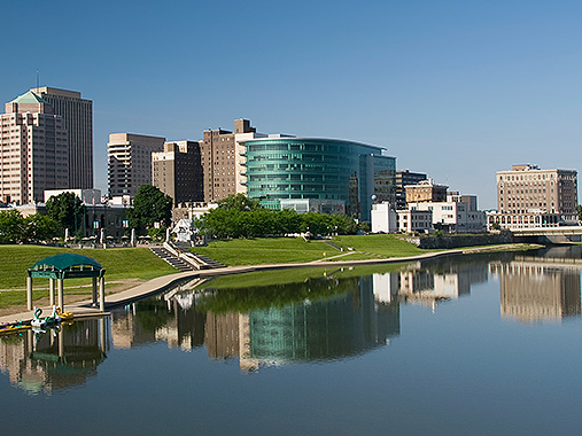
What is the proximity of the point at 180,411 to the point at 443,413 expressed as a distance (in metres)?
12.4

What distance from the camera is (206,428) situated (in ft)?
115

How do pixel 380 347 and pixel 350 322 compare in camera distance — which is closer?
pixel 380 347

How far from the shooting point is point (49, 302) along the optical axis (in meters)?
70.3

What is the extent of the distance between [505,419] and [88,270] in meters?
41.2

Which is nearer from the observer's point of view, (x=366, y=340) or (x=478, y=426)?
(x=478, y=426)

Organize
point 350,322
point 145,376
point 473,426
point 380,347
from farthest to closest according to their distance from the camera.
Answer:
point 350,322
point 380,347
point 145,376
point 473,426

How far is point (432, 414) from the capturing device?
123 ft

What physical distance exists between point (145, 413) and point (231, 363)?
1303 centimetres

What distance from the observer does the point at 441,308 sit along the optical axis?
3164 inches

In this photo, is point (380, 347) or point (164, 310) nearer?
point (380, 347)

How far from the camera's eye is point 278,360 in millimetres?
50536

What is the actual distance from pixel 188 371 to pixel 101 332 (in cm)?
1423

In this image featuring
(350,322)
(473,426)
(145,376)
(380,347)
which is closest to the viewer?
(473,426)

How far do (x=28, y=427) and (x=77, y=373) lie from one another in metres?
10.8

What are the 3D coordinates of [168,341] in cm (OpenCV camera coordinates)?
(-880, 884, 5665)

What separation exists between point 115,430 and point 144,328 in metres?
27.6

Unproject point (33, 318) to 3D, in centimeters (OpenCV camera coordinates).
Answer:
(-1937, 757, 5923)

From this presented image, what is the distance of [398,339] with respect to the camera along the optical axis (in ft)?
196

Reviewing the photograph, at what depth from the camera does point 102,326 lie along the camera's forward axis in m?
61.1

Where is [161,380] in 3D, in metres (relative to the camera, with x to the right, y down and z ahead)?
(-7.22, 9.04, 44.01)

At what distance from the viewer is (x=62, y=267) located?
6367cm

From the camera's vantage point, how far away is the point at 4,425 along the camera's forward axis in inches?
1371
